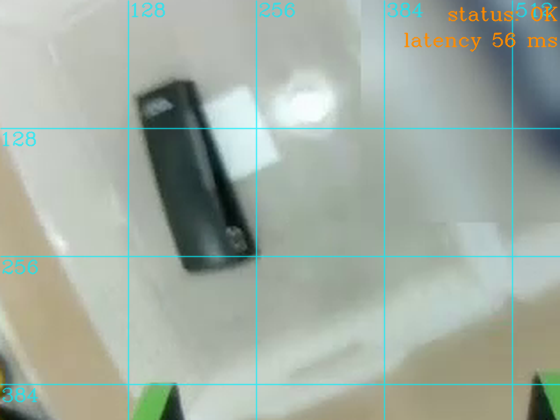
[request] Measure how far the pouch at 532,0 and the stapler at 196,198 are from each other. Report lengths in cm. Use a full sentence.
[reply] The actual distance between the pouch at 532,0 and the stapler at 196,198 is close to 23.5 cm.
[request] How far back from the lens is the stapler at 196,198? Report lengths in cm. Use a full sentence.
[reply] From the look of it, the stapler at 196,198 is 36.5 cm from the camera.
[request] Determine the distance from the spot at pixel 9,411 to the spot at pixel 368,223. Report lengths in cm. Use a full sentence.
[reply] Measured point to point, the spot at pixel 9,411 and the spot at pixel 368,223 are 44.6 cm apart.
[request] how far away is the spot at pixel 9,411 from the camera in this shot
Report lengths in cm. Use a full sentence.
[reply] The range from the camera to the spot at pixel 9,411 is 60.8 cm.
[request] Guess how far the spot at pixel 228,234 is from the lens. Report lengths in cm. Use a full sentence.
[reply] The estimated depth of the spot at pixel 228,234 from the camera is 37.3 cm.
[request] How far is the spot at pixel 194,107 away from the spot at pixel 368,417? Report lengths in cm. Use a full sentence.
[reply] Going straight from the spot at pixel 194,107 to the spot at pixel 368,417 covers 23.0 cm.
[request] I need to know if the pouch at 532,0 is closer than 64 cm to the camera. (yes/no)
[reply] yes
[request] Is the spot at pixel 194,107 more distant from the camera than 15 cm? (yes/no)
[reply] yes
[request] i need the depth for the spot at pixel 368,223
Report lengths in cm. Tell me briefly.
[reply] The spot at pixel 368,223 sits 39.5 cm from the camera.
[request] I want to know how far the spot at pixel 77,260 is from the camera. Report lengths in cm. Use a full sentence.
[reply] The range from the camera to the spot at pixel 77,260 is 36.3 cm.
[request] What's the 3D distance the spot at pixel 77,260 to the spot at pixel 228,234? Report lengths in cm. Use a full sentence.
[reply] The spot at pixel 77,260 and the spot at pixel 228,234 are 9.0 cm apart.
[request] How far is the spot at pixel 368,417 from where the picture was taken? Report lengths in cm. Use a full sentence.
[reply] The distance from the camera to the spot at pixel 368,417 is 41.3 cm.
